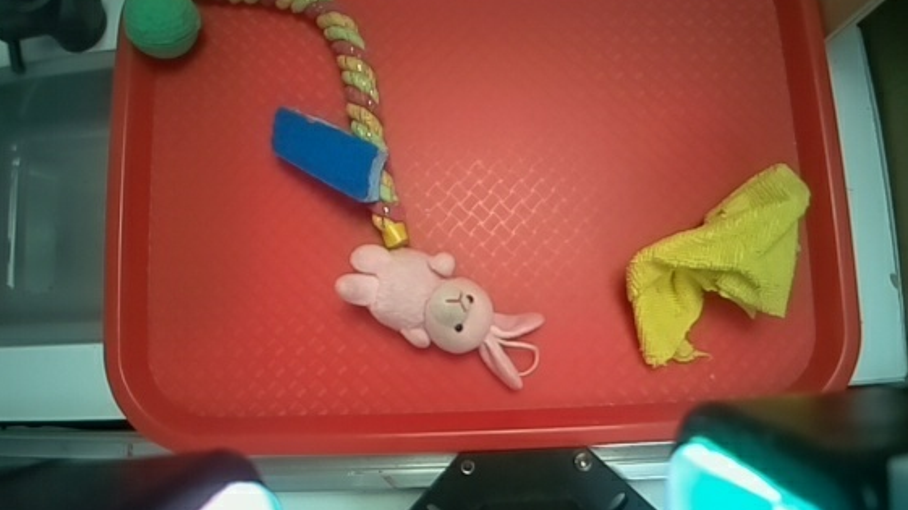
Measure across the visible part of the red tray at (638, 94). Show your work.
Real size ≈ 40.8 cm
Opposite edges: (108, 193), (841, 175)
Size in pixels = sqrt((841 - 108)^2 + (193 - 175)^2) = 733 px
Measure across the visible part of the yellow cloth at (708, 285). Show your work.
Real size ≈ 9.6 cm
Opposite edges: (636, 333), (799, 226)
Size in pixels = sqrt((799 - 636)^2 + (333 - 226)^2) = 195 px
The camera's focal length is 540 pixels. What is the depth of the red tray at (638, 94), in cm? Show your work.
Distance from the camera = focal length * real size / size in pixels = 540 * 40.8 / 733 = 30.1 cm
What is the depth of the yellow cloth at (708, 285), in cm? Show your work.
Distance from the camera = focal length * real size / size in pixels = 540 * 9.6 / 195 = 26.6 cm
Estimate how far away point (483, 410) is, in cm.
28.7
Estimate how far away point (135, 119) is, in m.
0.294
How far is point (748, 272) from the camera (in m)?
0.248
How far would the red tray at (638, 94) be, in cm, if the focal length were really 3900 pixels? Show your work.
Distance from the camera = focal length * real size / size in pixels = 3900 * 40.8 / 733 = 217.1 cm
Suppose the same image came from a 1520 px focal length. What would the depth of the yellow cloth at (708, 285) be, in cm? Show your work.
Distance from the camera = focal length * real size / size in pixels = 1520 * 9.6 / 195 = 74.8 cm
